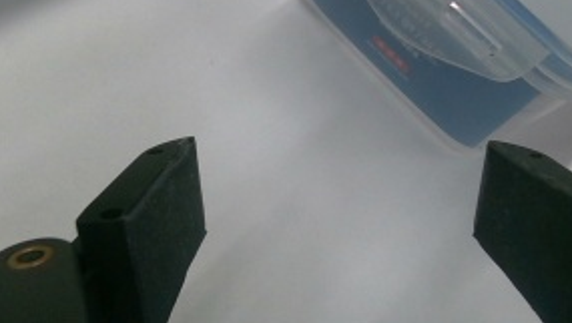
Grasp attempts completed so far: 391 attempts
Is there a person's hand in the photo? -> No, there isn't.
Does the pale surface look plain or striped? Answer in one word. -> Plain
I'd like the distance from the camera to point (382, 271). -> 151 millimetres from the camera.
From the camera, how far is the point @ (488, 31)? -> The point @ (488, 31) sits about 121 millimetres away.
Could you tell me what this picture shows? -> Two dark gripper fingers are open above a pale surface, with a clear and blue plastic container partly in view at the upper right.
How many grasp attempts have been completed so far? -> So far, 391 grasp attempts have been completed.
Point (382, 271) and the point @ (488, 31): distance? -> Straight line: 85 millimetres.
